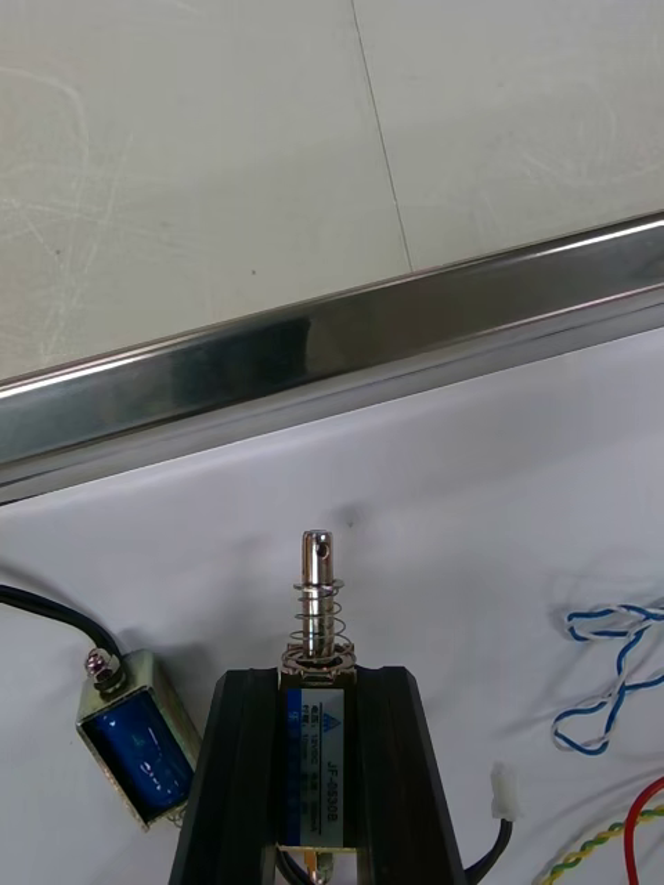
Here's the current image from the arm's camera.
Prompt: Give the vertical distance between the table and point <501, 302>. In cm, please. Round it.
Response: 3

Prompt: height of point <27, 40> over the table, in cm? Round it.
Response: 0

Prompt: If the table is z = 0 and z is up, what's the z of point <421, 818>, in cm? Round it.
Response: 6

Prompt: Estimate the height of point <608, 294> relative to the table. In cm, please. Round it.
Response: 3

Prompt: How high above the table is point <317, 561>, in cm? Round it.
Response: 2

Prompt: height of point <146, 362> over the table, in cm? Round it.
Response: 3

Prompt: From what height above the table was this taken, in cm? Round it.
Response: 11

